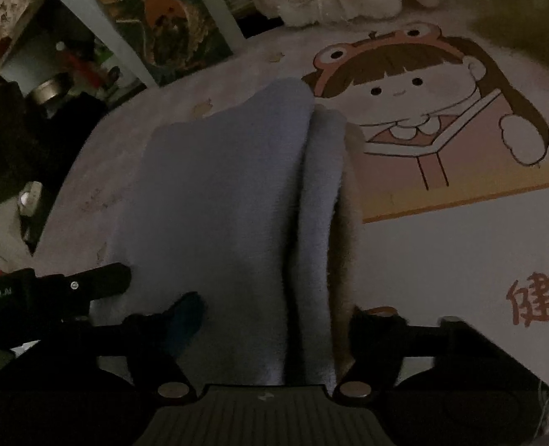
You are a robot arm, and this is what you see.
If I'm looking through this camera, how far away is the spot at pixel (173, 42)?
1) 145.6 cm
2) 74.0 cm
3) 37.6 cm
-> 3
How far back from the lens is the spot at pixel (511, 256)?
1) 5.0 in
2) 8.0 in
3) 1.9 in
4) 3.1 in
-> 1
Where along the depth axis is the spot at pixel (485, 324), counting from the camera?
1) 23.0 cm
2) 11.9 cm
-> 2
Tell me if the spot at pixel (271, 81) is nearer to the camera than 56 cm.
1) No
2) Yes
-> 2
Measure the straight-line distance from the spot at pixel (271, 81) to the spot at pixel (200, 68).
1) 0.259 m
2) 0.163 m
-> 2
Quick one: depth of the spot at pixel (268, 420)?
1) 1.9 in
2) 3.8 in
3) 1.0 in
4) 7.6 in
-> 1
